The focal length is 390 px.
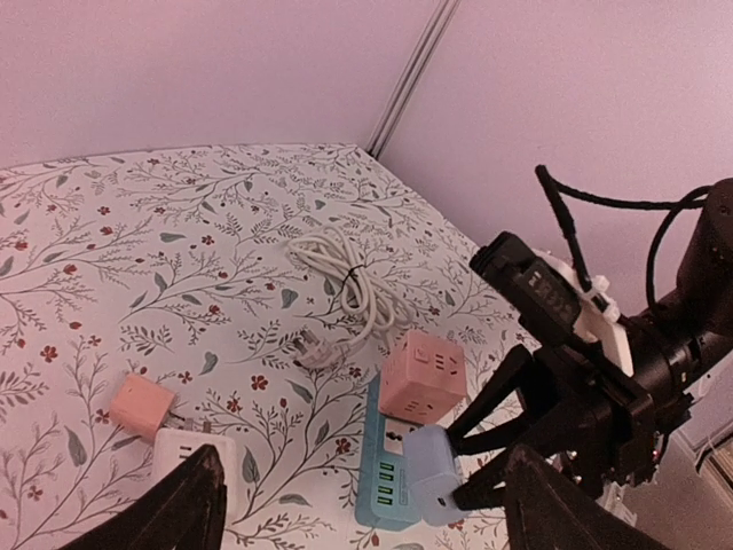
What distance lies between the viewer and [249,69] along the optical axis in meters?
0.563

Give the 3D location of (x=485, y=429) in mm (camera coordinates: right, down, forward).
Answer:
(139, 182, 409)

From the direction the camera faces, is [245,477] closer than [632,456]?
No

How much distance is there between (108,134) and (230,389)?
42.5 cm

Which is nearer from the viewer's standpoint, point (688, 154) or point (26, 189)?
point (26, 189)

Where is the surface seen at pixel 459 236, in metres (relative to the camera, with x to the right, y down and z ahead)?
(0.189, -0.066, 0.750)

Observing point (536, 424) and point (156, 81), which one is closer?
point (536, 424)

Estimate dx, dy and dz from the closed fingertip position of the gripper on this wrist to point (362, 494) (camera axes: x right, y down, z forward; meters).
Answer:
(-0.001, 0.131, 0.193)

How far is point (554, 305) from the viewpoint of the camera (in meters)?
0.154

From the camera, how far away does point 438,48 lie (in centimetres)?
77.2

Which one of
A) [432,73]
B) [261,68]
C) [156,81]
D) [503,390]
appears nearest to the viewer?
[503,390]

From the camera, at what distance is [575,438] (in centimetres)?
14.7

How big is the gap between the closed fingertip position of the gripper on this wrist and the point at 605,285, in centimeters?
12.6

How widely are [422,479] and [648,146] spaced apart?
2.243ft

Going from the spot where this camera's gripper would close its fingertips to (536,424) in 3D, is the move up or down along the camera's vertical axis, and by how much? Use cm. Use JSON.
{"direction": "down", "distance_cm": 2.1}

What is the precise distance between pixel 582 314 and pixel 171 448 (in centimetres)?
25.0

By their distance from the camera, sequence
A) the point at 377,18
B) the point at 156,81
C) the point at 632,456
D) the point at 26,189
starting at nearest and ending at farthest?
the point at 632,456
the point at 26,189
the point at 156,81
the point at 377,18

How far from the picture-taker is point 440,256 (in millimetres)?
657

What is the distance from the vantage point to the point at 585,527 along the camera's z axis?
54 millimetres

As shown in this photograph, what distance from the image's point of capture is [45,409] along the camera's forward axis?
22.6 centimetres

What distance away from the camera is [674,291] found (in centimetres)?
18.4

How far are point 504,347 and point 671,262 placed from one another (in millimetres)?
371

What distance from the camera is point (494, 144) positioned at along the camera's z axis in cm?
74.6

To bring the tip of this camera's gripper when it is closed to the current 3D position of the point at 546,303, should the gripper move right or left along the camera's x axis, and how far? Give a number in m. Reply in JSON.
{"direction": "right", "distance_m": 0.077}

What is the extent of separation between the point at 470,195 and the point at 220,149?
0.513 meters

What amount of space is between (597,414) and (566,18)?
0.749 meters

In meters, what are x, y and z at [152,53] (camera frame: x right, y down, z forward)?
(-0.292, -0.301, 0.432)
